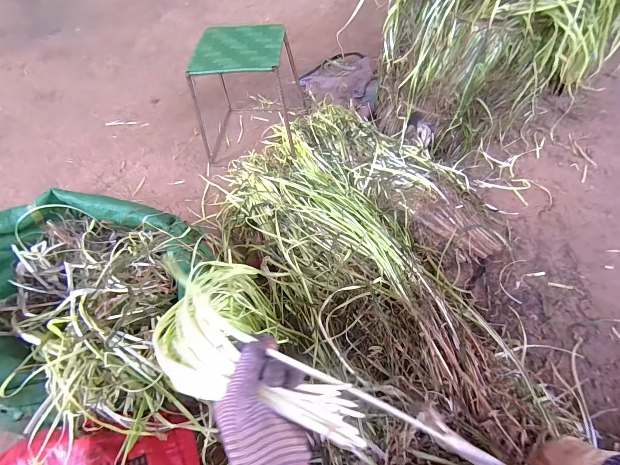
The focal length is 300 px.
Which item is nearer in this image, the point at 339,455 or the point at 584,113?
the point at 339,455

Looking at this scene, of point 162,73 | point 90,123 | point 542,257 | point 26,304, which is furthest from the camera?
point 162,73

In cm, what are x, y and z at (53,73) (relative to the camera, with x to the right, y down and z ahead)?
(-125.5, -77.5, 145.7)

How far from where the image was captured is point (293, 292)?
0.67m

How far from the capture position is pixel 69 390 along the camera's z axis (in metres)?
0.39

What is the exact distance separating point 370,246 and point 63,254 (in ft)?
2.09

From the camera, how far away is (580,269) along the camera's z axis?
742 millimetres

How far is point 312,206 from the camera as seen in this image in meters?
0.75

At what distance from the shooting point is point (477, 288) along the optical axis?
70.9 centimetres

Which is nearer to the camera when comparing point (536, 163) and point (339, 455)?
point (339, 455)

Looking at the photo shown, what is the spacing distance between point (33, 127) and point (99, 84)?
33.5 cm

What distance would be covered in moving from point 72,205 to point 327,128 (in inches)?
27.31

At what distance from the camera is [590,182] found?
879 millimetres

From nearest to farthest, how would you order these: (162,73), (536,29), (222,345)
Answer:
(222,345)
(536,29)
(162,73)

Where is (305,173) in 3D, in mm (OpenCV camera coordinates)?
(-13, -176, 881)

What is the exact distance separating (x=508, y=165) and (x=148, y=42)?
5.731 ft

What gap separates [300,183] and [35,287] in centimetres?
61.9

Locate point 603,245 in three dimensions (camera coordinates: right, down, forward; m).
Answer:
(0.750, 0.033, 0.763)

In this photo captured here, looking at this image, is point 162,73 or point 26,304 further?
point 162,73

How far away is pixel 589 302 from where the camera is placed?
691 mm

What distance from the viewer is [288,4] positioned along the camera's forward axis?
6.031 ft

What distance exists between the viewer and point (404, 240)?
743mm

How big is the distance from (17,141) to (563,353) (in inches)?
72.59
